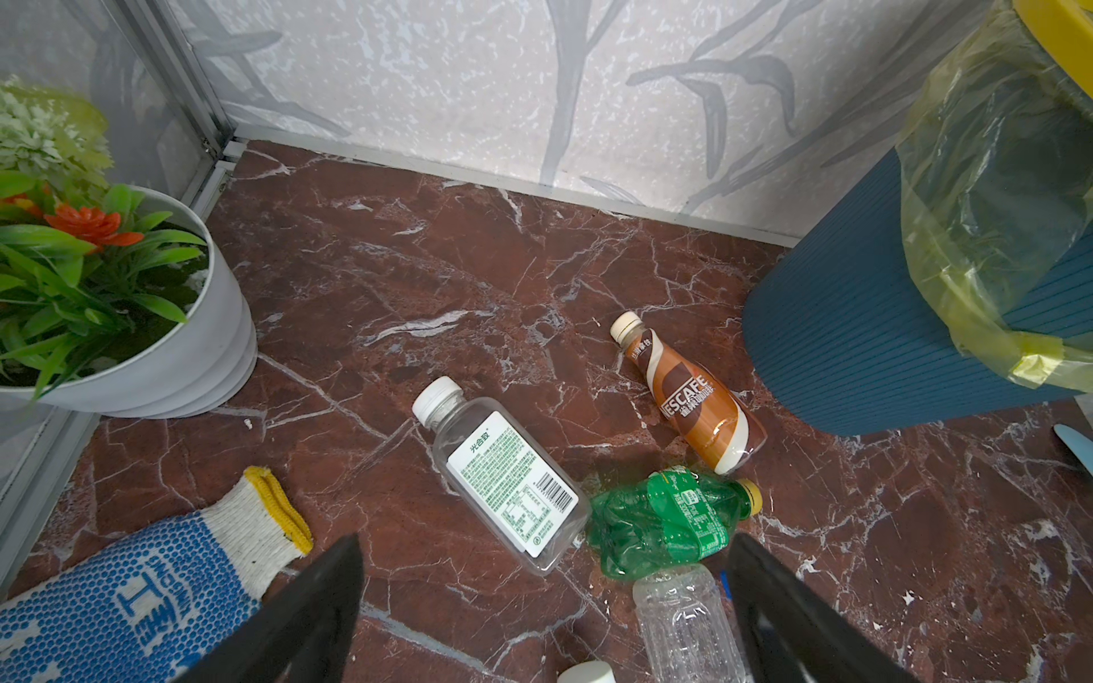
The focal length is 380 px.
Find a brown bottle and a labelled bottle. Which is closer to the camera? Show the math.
Brown bottle: at (703, 408), depth ≈ 33.8 cm
Labelled bottle: at (491, 461), depth ≈ 29.5 cm
Compare the depths: 29.5 < 33.8
Closer to the camera: labelled bottle
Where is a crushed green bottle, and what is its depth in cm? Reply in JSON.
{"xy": [662, 522], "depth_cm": 30.5}
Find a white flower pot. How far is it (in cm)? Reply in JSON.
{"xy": [191, 371], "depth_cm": 24.2}
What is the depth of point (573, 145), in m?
0.470
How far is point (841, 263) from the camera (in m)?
0.337
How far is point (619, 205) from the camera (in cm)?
52.1
